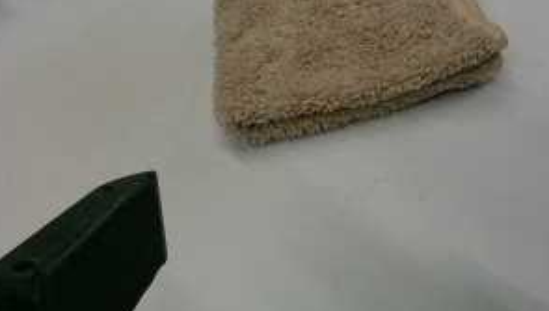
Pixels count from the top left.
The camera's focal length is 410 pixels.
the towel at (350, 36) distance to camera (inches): 7
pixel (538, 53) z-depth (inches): 7
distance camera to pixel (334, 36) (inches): 8
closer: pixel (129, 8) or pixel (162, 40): pixel (162, 40)
